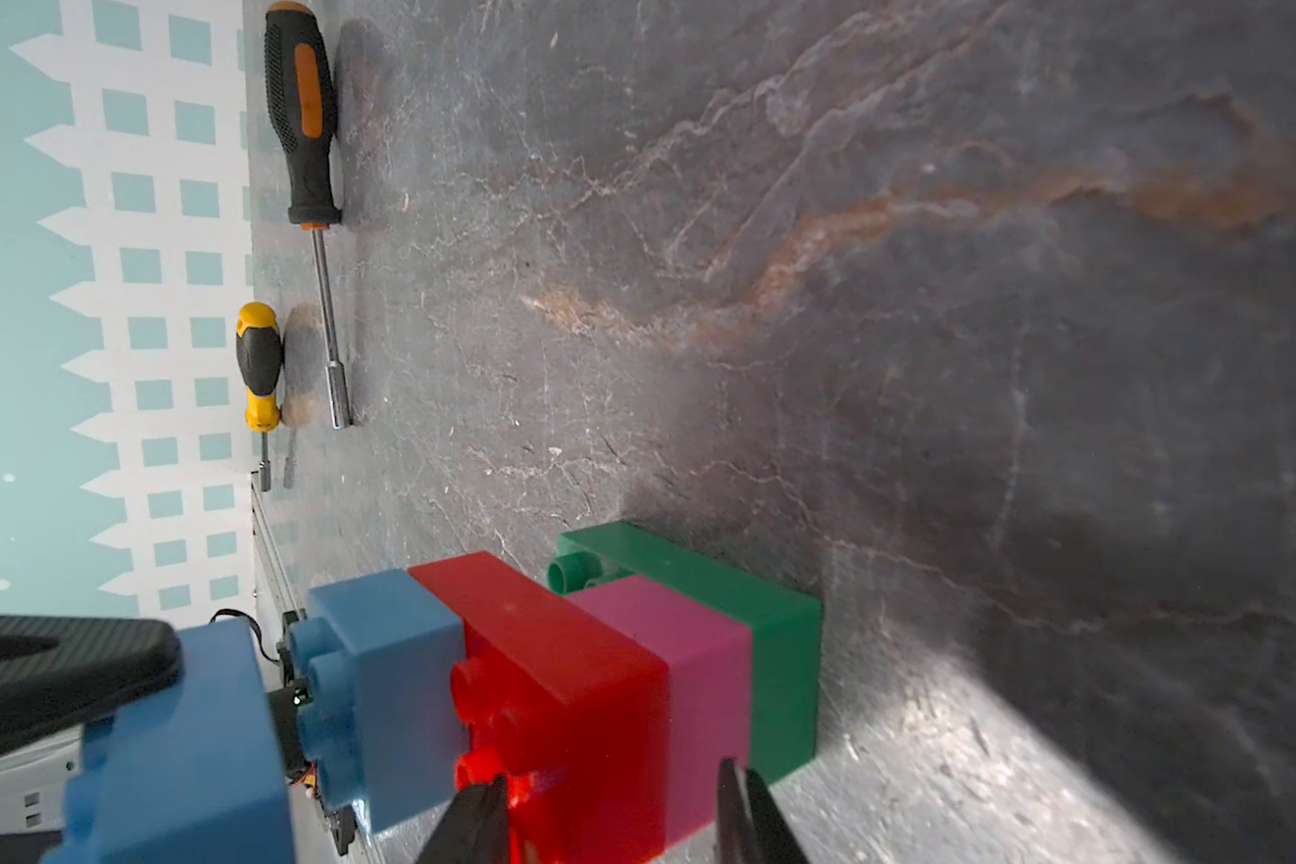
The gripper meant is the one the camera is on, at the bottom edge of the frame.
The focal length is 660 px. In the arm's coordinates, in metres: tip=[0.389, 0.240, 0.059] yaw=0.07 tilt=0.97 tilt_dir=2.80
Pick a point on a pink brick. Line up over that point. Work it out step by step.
Pink brick: pixel (703, 641)
Spot straight below the gripper: (839, 736)
Error right in the picture ≈ -0.008 m
Error up in the picture ≈ 0.021 m
Picture right, in the arm's axes = (cos(yaw), sin(yaw)) = (cos(0.07), sin(0.07)) = (0.998, 0.070)
Picture up, in the arm's axes = (-sin(yaw), cos(yaw)) = (-0.070, 0.998)
Move = error right * picture right + error up * picture up = -0.008 * (0.998, 0.070) + 0.021 * (-0.070, 0.998) = (-0.009, 0.020) m
Goal = tip + move = (0.389, 0.240) + (-0.009, 0.020) = (0.380, 0.260) m
Distance to move = sqrt((-0.009)^2 + 0.020^2) = 0.022 m
Lined up to begin with (within 0.02 m)? 0.022 >= 0.02, so no
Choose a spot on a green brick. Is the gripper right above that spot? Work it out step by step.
Green brick: pixel (611, 551)
Spot straight below the gripper: (839, 736)
Error right in the picture ≈ -0.052 m
Error up in the picture ≈ 0.024 m
Picture right, in the arm's axes = (cos(yaw), sin(yaw)) = (cos(0.07), sin(0.07)) = (0.998, 0.070)
Picture up, in the arm's axes = (-sin(yaw), cos(yaw)) = (-0.070, 0.998)
Move = error right * picture right + error up * picture up = -0.052 * (0.998, 0.070) + 0.024 * (-0.070, 0.998) = (-0.054, 0.020) m
Goal = tip + move = (0.389, 0.240) + (-0.054, 0.020) = (0.335, 0.260) m
Distance to move = sqrt((-0.054)^2 + 0.020^2) = 0.058 m
Lined up (within 0.02 m)? 0.058 >= 0.02, so no
